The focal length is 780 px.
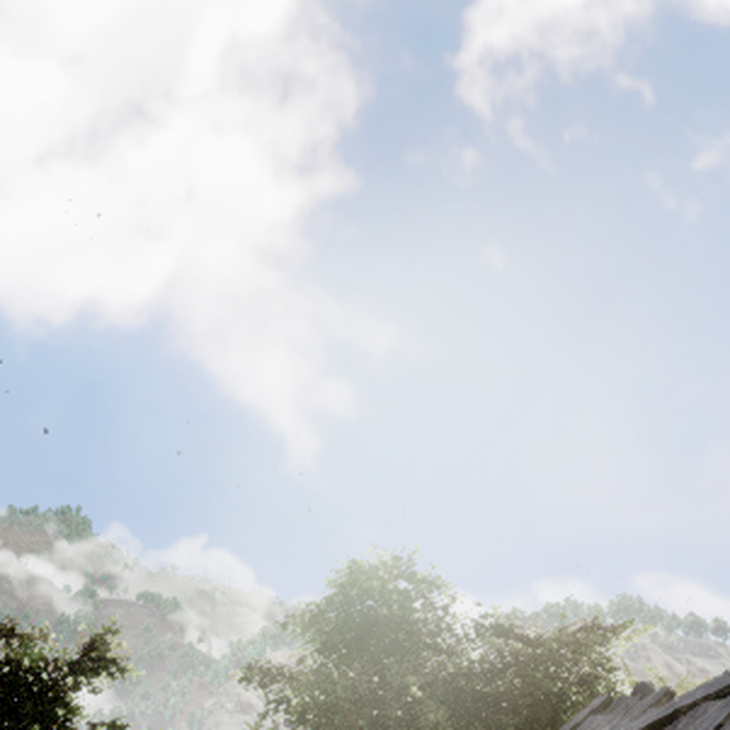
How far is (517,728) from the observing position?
1619 centimetres

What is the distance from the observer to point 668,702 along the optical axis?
10.0 meters

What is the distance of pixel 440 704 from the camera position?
15.0 meters

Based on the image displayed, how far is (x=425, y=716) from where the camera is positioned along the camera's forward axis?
1419 centimetres

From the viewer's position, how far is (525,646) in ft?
55.0

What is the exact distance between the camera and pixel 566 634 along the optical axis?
16047 millimetres

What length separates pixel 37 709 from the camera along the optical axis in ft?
55.2

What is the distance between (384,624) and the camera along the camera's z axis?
17106mm

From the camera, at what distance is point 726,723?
8.05m
